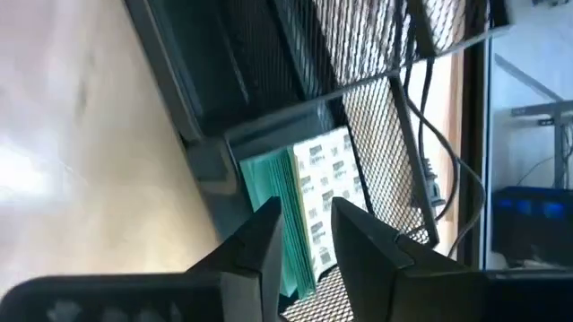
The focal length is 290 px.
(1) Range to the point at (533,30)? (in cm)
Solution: 269
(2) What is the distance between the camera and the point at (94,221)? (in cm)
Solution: 12
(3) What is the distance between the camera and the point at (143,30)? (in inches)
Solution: 5
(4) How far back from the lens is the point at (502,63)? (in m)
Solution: 2.33
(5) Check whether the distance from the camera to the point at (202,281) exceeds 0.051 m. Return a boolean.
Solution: False
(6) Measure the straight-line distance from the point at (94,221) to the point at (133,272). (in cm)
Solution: 3
